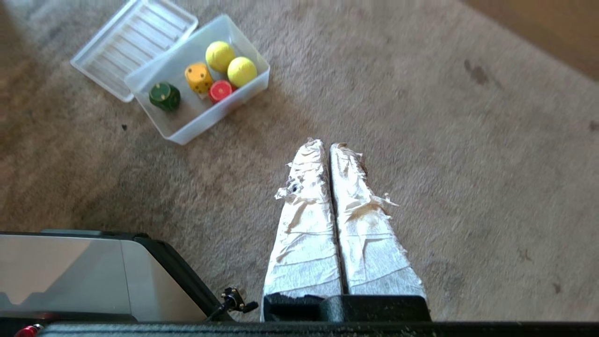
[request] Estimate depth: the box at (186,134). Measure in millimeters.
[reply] 643
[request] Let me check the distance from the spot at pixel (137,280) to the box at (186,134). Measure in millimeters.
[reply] 341
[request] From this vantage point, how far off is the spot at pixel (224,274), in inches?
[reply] 24.5
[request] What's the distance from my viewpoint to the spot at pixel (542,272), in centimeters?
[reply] 63.5
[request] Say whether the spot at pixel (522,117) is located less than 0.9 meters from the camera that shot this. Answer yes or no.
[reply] Yes
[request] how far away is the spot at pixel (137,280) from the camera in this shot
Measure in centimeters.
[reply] 38.4
